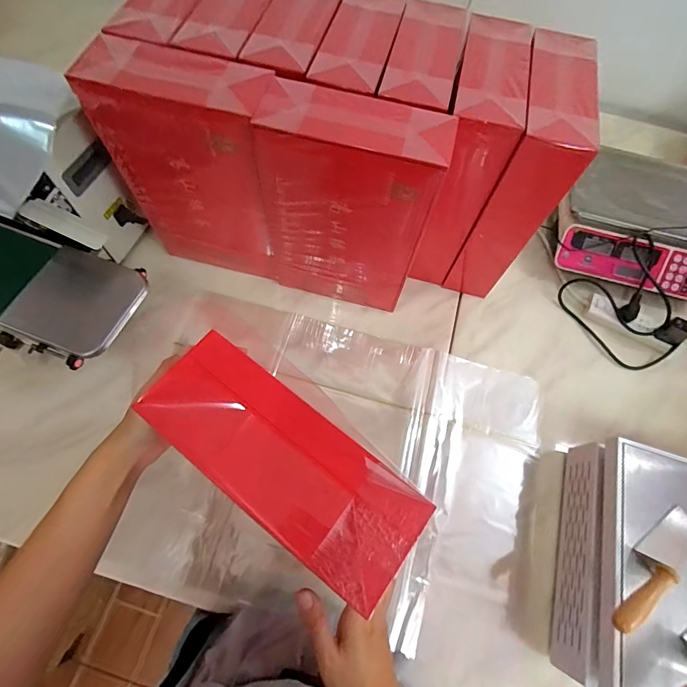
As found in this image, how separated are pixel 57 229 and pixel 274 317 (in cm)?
37.9

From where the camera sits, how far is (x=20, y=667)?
295mm

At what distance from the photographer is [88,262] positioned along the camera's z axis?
64.6 centimetres

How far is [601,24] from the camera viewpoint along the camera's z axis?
934 mm

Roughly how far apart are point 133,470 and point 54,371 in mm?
433

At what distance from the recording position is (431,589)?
1.869 ft

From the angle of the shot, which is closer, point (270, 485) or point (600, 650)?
point (270, 485)

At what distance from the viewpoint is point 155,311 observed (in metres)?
0.723

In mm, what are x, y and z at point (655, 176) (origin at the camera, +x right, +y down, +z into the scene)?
(635, -342, 780)

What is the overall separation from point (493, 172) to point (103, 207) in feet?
2.118

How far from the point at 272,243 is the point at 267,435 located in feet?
1.465

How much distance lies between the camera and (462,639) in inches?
21.70

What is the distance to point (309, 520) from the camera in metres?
0.287

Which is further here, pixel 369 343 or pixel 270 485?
pixel 369 343

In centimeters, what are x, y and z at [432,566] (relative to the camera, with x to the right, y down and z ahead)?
(13.5, 34.0, 58.2)

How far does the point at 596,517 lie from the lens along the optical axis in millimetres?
546

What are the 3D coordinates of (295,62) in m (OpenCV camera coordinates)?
(-0.062, -0.363, 0.494)

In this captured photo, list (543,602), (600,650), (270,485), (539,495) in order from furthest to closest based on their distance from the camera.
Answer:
(539,495) → (543,602) → (600,650) → (270,485)

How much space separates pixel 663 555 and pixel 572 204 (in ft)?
2.003

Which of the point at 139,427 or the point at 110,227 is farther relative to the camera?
the point at 110,227

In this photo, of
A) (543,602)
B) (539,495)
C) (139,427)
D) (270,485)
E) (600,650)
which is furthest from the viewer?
(539,495)

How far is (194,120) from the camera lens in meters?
0.481

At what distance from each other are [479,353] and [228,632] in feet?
1.932
